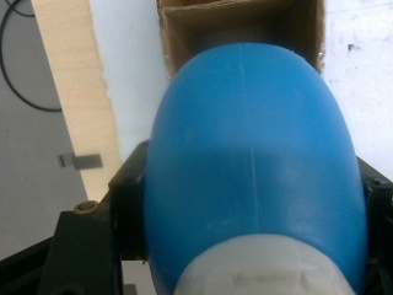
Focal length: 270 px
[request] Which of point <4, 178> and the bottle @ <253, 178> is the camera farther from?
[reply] Point <4, 178> is the farther one.
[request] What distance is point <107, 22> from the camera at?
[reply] Close to 341 mm.
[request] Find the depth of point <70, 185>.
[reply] Around 1188 mm.
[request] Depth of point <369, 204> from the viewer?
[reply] Point <369, 204> sits about 73 mm away.
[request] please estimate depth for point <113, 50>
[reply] I'd say 349 mm.
